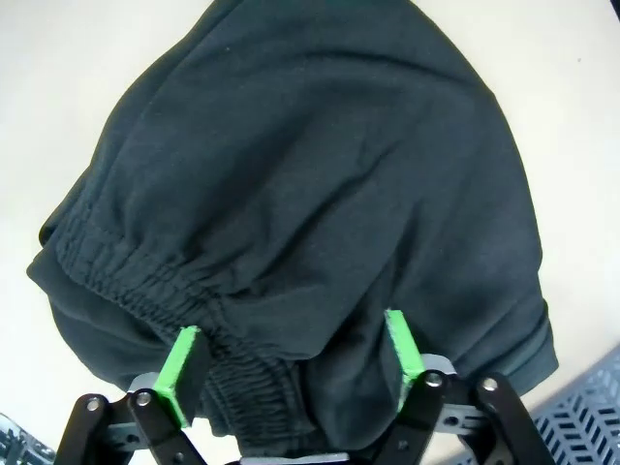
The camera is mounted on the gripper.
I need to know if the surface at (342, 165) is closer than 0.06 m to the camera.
no
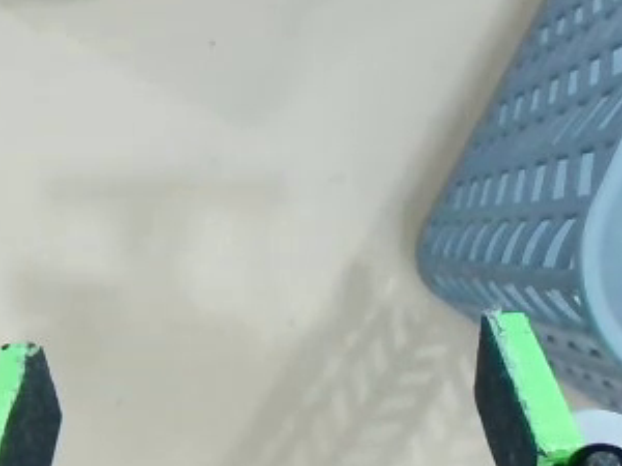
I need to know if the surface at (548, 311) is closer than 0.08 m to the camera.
no
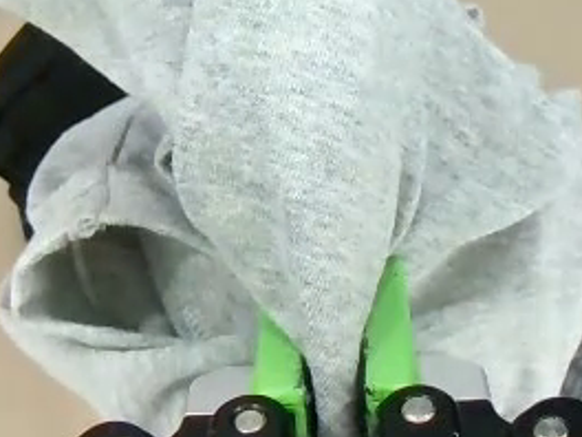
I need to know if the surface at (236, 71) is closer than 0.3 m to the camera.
yes
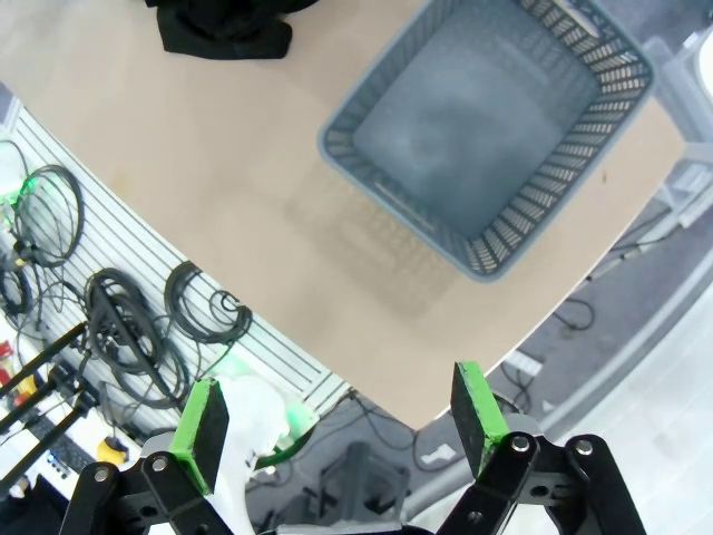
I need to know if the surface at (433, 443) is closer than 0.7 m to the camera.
no
